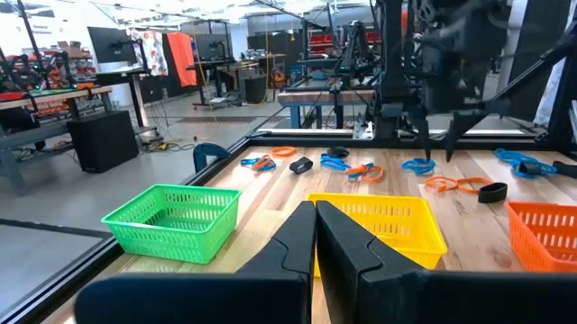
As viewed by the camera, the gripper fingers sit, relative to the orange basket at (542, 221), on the left.
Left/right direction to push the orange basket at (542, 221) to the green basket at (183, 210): left.
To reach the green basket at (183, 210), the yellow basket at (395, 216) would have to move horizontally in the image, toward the left.
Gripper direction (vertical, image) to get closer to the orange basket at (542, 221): down.
